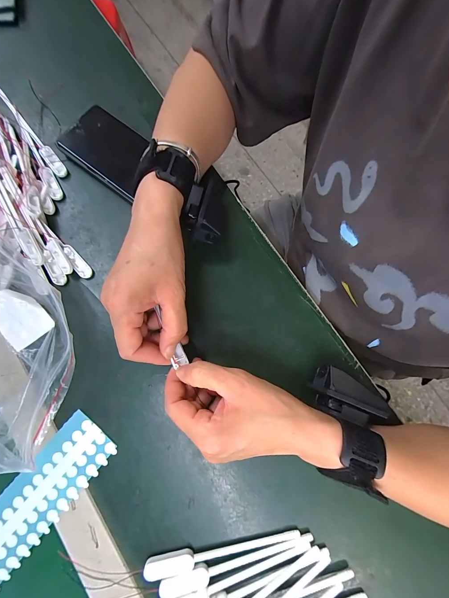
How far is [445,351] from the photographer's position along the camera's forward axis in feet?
0.757

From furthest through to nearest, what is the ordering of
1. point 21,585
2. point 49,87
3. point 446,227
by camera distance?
1. point 49,87
2. point 21,585
3. point 446,227

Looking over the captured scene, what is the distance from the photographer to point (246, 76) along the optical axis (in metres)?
0.253

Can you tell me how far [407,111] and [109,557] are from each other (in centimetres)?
44.9

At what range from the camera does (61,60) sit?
1.142 ft

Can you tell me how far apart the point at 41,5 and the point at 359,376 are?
2.043 feet

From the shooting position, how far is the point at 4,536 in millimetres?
218

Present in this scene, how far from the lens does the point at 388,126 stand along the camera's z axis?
0.209 meters

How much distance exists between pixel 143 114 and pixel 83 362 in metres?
0.316

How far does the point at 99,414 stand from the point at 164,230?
0.198 metres

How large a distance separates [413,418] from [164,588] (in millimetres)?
1075

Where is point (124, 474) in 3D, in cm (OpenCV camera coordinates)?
(-10.0, 17.6, 23.7)

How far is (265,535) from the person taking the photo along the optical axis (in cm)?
23.1

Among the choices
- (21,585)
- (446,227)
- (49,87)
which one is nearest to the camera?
(446,227)

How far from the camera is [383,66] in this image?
0.639 ft

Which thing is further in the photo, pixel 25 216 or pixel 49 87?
pixel 49 87

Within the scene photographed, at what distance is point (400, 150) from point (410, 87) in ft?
0.125

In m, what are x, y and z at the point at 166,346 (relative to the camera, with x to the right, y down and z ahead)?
(-0.051, 0.042, 0.215)

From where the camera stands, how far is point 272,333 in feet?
0.905

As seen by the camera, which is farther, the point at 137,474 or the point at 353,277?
the point at 353,277

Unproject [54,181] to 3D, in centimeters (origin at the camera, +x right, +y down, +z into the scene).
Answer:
(-20.5, -13.9, 30.1)

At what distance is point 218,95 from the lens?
268 mm

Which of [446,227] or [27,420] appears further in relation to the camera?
[27,420]
